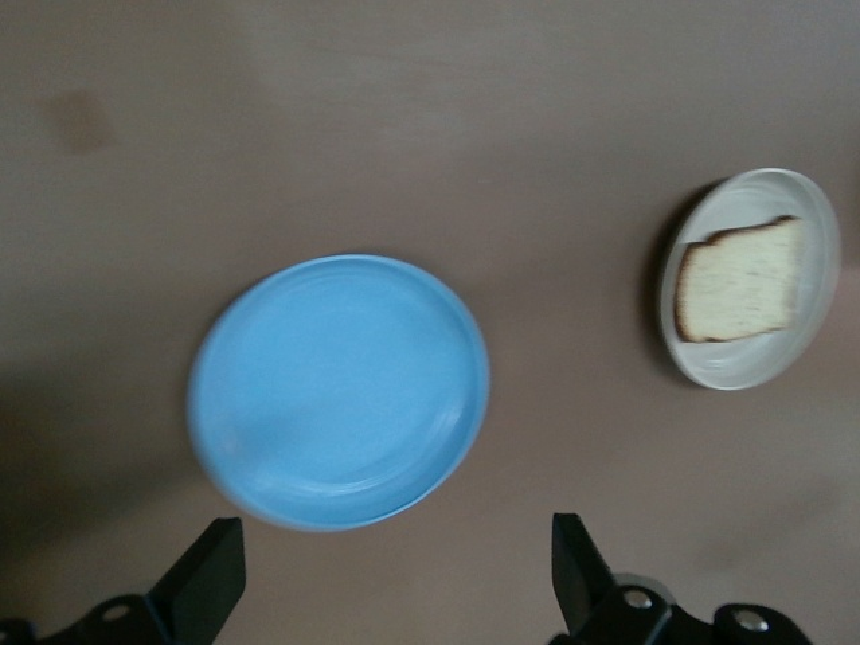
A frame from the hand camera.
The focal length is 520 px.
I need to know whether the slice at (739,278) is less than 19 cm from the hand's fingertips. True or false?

False

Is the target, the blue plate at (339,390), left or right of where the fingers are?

Left, I think.

